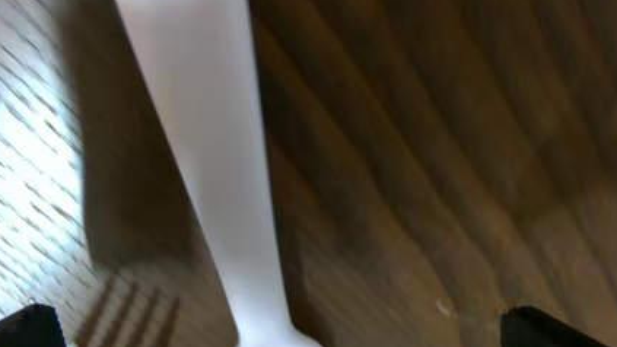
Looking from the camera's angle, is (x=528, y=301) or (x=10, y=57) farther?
(x=528, y=301)

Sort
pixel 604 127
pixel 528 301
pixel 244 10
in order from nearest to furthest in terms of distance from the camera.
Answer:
pixel 244 10 < pixel 604 127 < pixel 528 301

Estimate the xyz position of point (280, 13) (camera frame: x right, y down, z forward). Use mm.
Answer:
(-5, -30, 89)

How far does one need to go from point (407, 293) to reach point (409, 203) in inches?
1.11

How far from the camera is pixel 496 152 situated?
11.0 centimetres

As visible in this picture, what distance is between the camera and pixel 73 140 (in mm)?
95

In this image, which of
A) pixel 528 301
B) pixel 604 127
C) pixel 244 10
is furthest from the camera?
pixel 528 301

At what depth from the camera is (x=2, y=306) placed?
4.39 inches

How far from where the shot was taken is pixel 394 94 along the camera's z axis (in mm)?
100

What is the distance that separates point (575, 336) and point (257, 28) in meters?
0.077

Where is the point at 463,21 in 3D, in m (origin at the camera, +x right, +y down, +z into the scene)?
(0.030, -0.030, 0.095)

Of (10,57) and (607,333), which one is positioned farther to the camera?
(607,333)

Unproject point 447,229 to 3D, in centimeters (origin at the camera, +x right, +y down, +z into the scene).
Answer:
(3.3, 1.4, 11.8)

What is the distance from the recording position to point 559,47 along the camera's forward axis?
100mm

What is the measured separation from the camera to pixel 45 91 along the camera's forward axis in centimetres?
8.9

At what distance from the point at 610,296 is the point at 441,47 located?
9.2cm

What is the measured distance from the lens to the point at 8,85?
0.287ft

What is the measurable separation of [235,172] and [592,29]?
7.8 centimetres

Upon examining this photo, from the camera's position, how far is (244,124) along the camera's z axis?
90 millimetres

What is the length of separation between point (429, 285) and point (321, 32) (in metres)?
0.072

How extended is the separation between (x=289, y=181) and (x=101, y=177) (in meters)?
0.041

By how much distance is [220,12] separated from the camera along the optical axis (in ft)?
0.261
